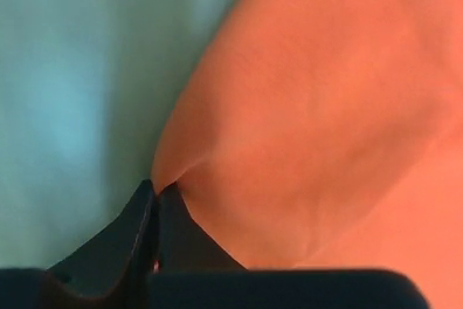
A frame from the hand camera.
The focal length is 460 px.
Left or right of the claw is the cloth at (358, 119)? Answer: Right, judging by the image.
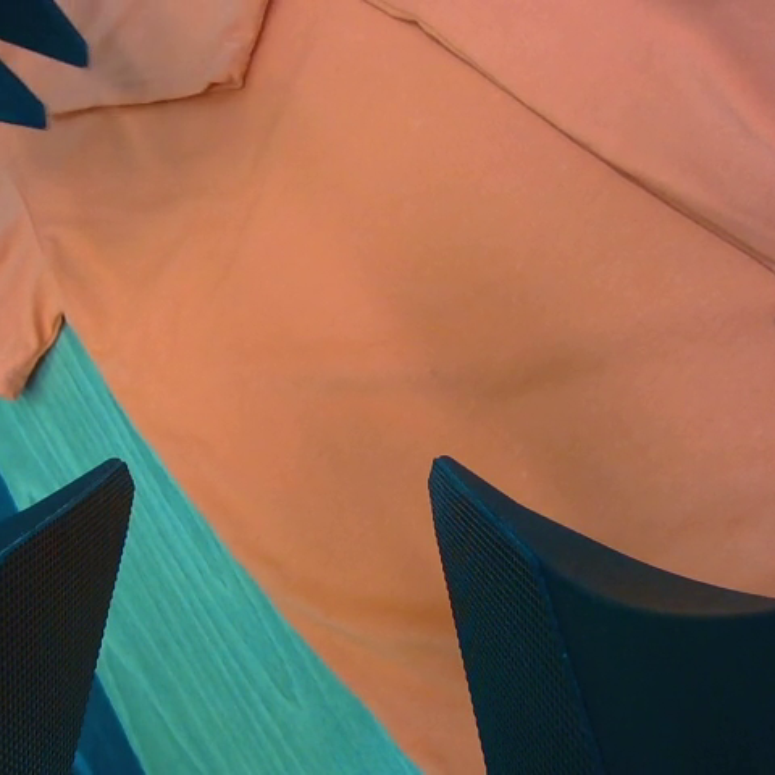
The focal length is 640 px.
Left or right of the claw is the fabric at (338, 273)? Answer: Right, judging by the image.
